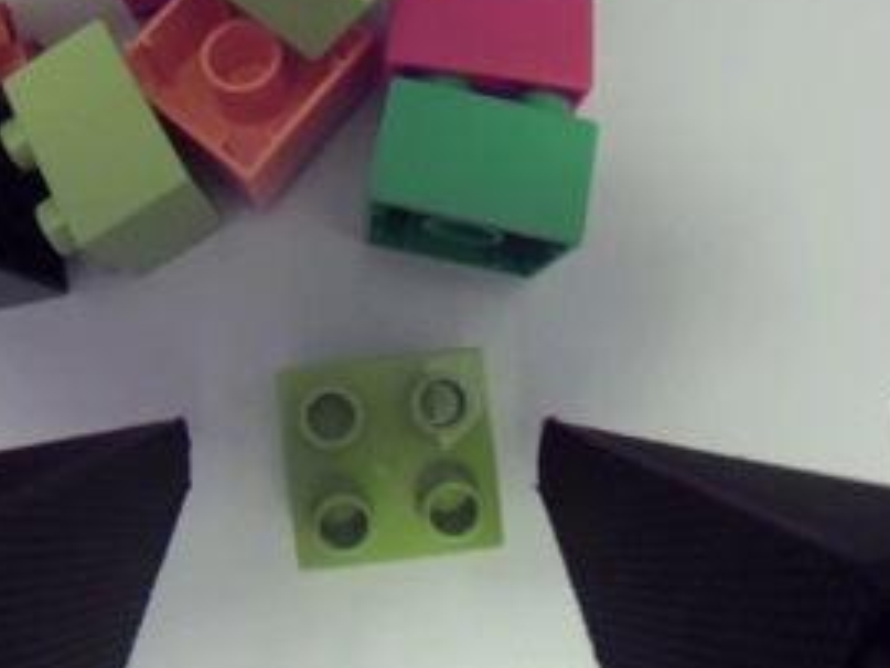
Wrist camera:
(1) Interpolating halfway from the lime-green brick at pixel x=127, y=213 toward the green brick at pixel x=385, y=418, is the new point to the left or right of where you started? Return JSON.
Solution: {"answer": "right"}
(2) Which way, left or right, should the view swing so the shot moves off the green brick at pixel x=385, y=418 and onto the lime-green brick at pixel x=127, y=213? Return JSON.
Solution: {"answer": "left"}
